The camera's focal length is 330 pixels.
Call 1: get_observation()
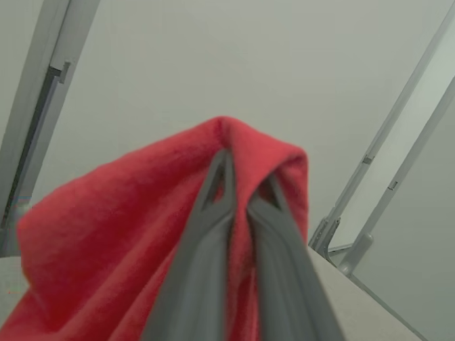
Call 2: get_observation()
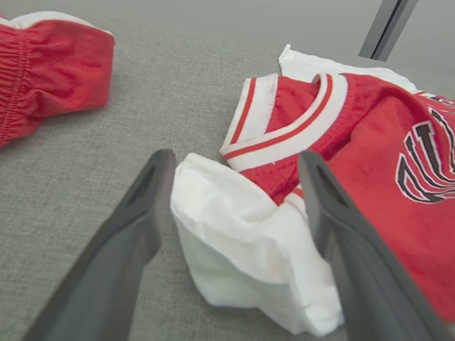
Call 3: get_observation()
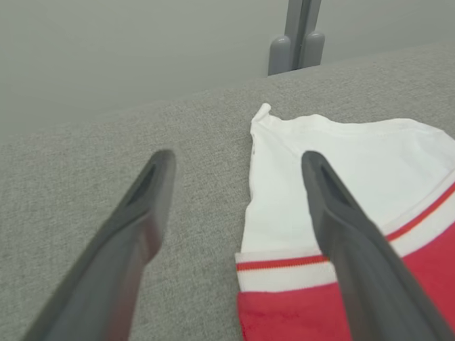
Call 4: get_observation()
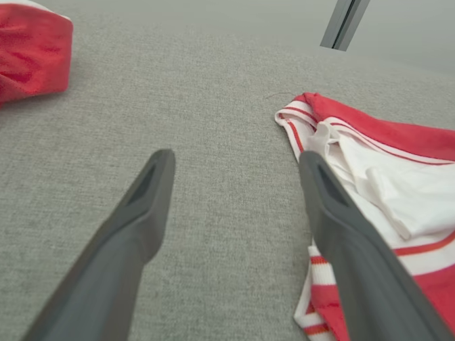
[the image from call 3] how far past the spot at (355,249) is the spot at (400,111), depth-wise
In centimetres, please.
roughly 18.6 centimeters

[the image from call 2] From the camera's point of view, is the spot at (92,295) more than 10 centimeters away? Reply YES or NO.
NO

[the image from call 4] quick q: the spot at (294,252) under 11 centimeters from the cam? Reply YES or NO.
NO

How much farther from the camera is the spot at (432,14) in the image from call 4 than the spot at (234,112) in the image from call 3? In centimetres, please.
38.2 centimeters

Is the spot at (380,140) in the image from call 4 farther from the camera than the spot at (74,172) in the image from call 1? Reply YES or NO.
NO

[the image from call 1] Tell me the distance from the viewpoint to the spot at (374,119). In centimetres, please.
roughly 105.5 centimeters

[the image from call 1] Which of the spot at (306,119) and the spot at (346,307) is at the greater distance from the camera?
the spot at (306,119)

